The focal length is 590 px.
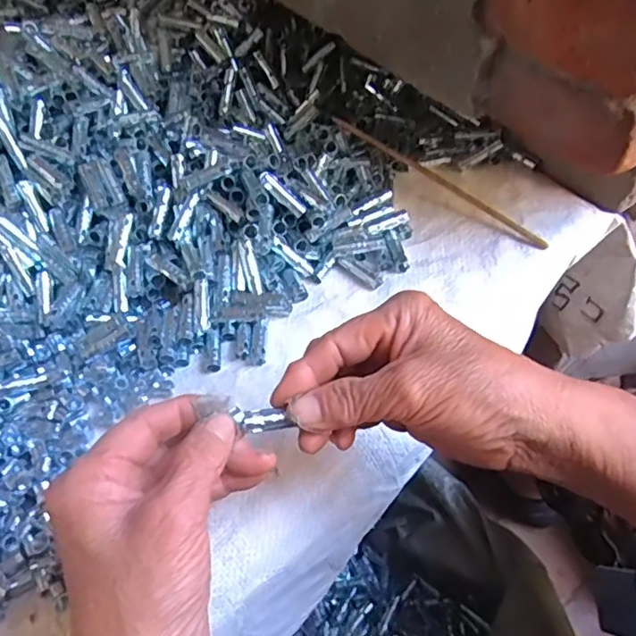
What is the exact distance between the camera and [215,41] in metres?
0.53

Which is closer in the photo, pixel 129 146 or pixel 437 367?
pixel 437 367

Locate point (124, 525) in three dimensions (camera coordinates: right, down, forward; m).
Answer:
(-0.075, 0.080, 0.230)

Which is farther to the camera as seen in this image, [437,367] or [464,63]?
[464,63]

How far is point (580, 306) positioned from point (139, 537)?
1.713ft

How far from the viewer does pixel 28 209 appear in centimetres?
44.1

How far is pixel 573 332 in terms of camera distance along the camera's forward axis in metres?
0.63

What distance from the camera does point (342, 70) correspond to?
0.55 meters

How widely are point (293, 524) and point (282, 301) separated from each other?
0.514 feet

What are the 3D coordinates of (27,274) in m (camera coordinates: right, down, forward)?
(-0.213, -0.032, 0.436)

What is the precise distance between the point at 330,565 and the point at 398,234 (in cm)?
24.7

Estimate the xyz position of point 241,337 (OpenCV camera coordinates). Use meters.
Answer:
(-0.054, 0.014, 0.420)

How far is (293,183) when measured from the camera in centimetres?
44.6

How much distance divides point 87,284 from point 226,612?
0.25 m

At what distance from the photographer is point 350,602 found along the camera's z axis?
0.60 meters

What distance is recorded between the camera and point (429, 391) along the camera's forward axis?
26.6cm

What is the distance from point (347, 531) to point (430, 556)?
0.24 metres

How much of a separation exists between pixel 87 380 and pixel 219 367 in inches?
3.55

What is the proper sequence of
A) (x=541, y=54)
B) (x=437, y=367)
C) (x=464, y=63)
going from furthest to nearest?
(x=464, y=63), (x=541, y=54), (x=437, y=367)

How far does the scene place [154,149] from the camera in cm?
47.0

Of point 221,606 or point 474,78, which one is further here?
point 474,78

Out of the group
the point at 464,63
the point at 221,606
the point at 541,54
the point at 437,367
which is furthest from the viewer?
the point at 464,63

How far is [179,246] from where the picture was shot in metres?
0.45
